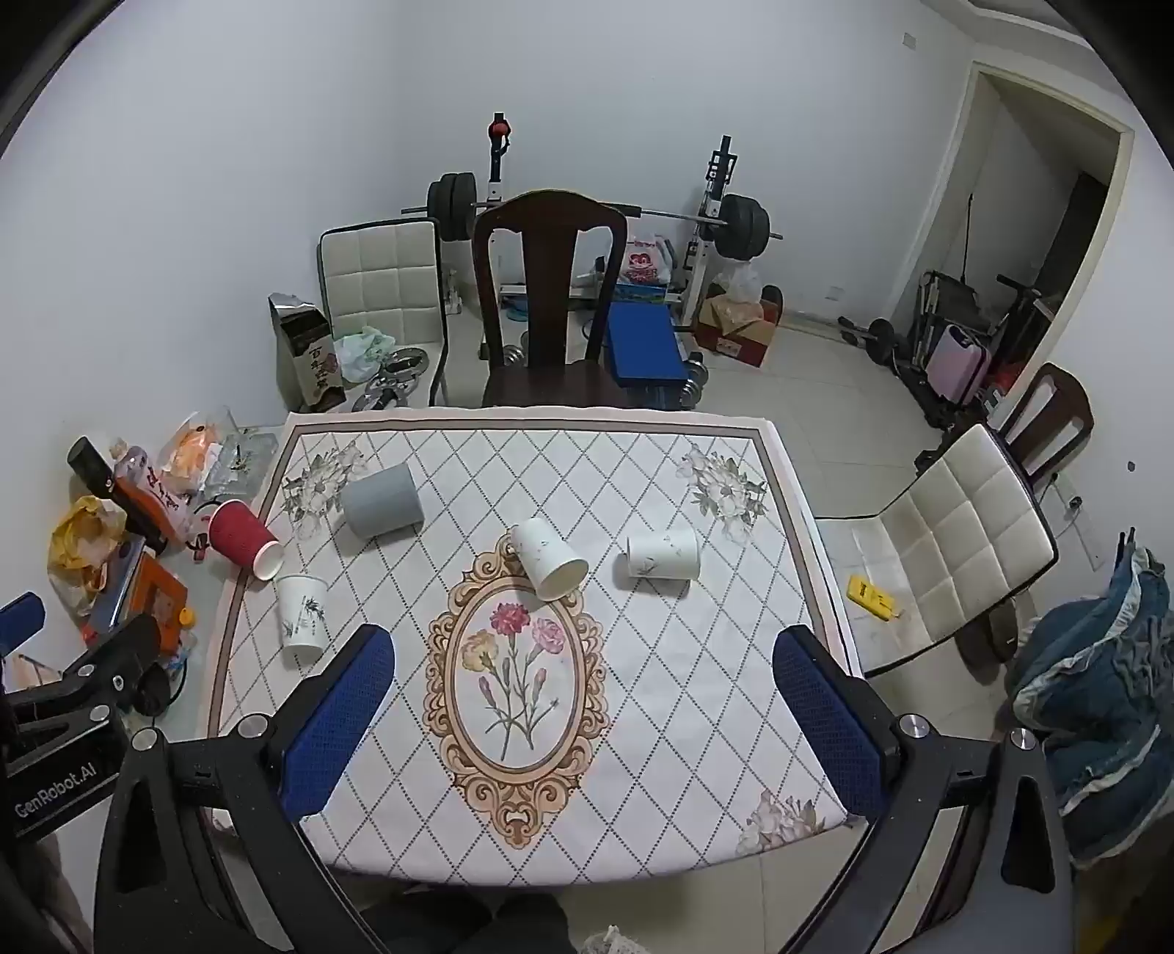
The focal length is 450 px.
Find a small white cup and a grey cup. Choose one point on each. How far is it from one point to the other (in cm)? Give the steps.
Small white cup: at (552, 564), depth ~ 52.4 cm
Grey cup: at (381, 501), depth ~ 55.0 cm
Difference across the image ~ 23.8 cm
Depth difference = 55.0 - 52.4 = 2.6 cm
Straight-line distance = sqrt(difference across the image**2 + depth difference**2) = sqrt(23.8**2 + 2.6**2) = 23.9 cm
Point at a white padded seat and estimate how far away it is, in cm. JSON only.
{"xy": [963, 538], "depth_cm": 79.6}
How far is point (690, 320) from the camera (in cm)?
220.4
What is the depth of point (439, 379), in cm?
131.1
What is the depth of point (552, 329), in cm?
128.0
